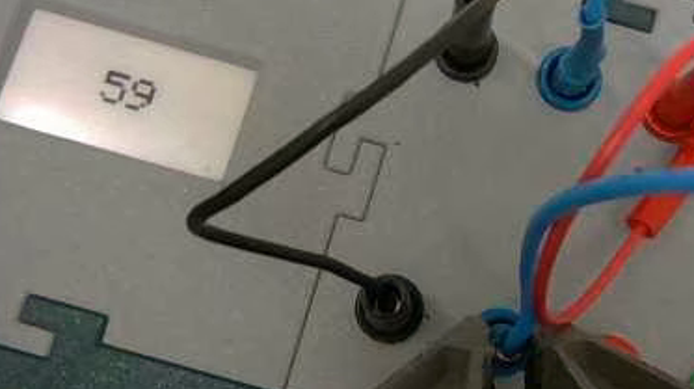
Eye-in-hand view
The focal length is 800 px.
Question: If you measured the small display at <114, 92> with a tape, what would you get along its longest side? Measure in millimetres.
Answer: Somewhere around 49 mm.

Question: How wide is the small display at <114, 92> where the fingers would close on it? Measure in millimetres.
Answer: About 25 mm.

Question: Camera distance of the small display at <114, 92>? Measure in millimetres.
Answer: Maybe 166 mm.

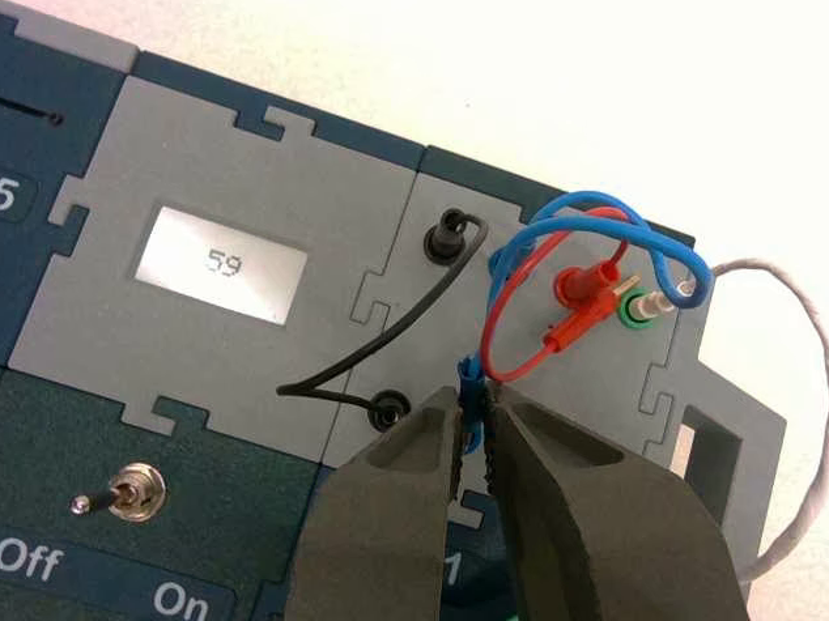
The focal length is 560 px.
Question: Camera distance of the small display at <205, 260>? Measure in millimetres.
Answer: Maybe 179 mm.

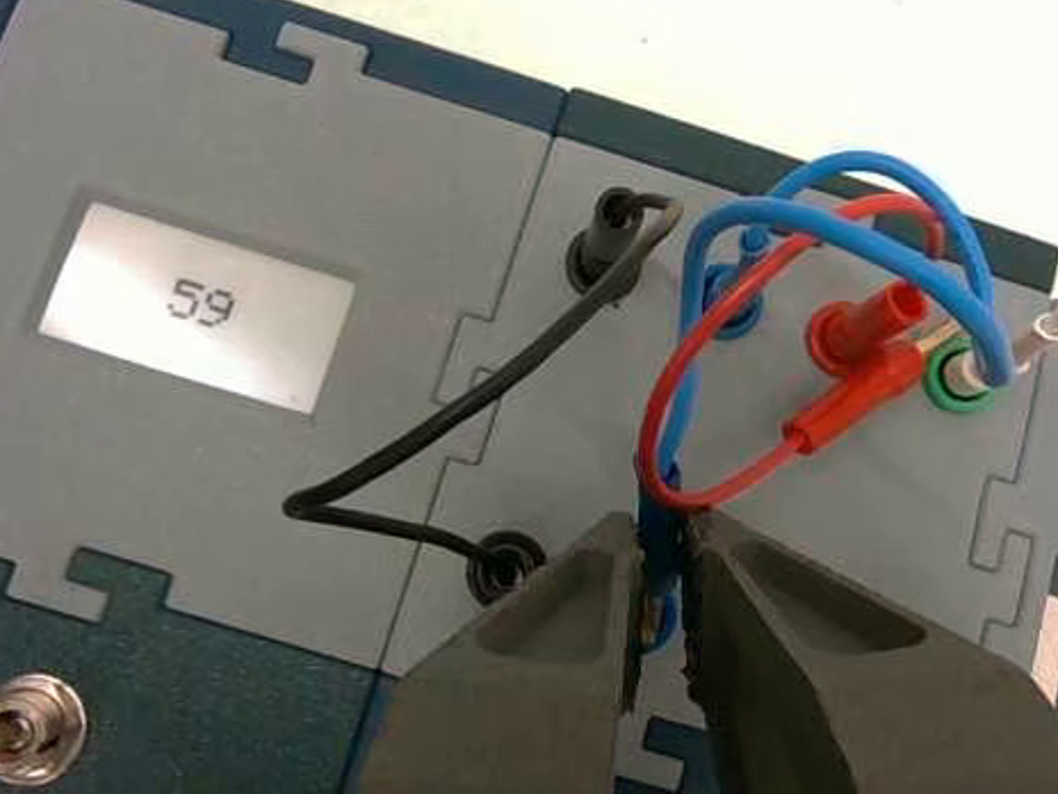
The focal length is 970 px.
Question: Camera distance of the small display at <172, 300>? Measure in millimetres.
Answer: Maybe 171 mm.

